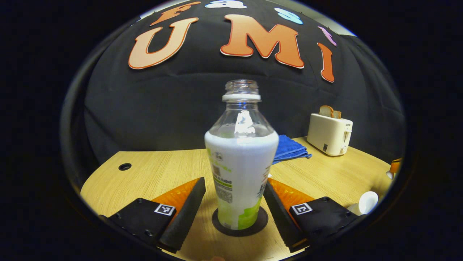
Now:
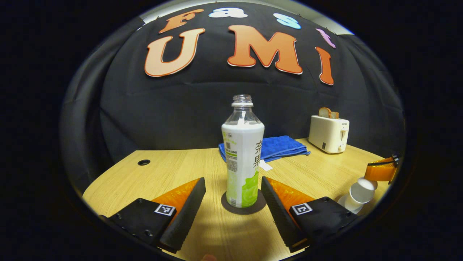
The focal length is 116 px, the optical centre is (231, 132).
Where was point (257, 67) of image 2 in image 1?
[255, 58]
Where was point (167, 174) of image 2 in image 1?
[149, 183]
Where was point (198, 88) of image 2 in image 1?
[185, 80]
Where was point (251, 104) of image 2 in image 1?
[257, 98]
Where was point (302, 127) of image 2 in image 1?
[300, 125]
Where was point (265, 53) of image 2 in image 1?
[264, 43]
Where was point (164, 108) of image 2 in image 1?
[146, 103]
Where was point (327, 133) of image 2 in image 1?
[330, 134]
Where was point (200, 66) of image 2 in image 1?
[188, 55]
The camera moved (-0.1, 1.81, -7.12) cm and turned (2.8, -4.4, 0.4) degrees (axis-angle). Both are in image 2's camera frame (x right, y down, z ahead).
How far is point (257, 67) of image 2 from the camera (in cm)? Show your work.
Same point in image 1: (255, 58)
Lens distortion: too large to triangulate
Estimated depth ≈ 45.5 cm
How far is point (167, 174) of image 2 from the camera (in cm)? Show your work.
Same point in image 1: (149, 183)
Lens distortion: too large to triangulate
Estimated depth ≈ 30.1 cm
